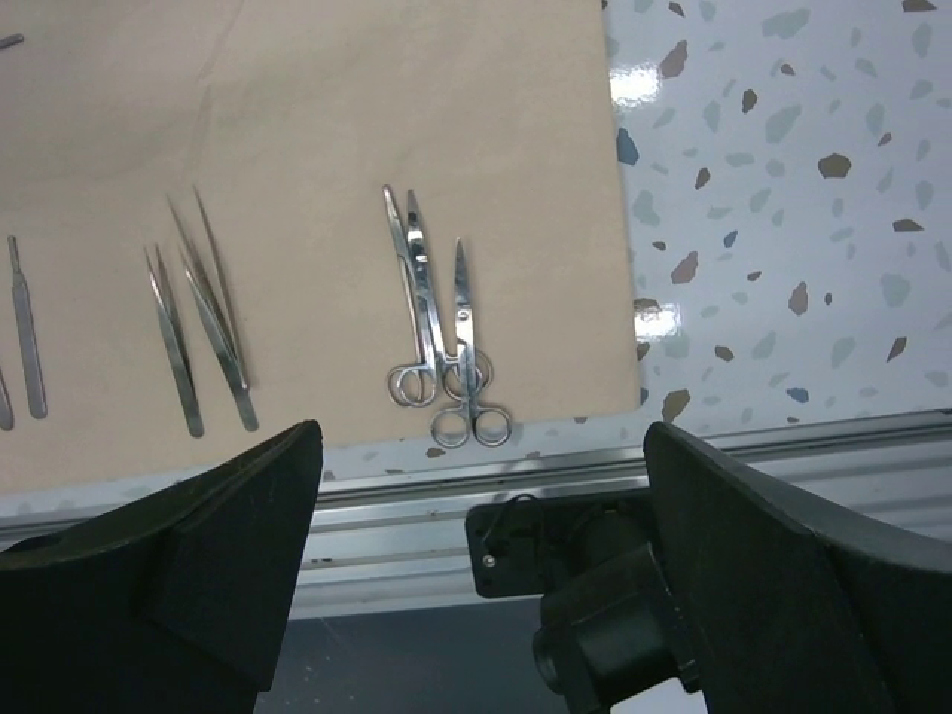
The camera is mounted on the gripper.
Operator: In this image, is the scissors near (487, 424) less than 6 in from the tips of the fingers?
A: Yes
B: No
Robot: B
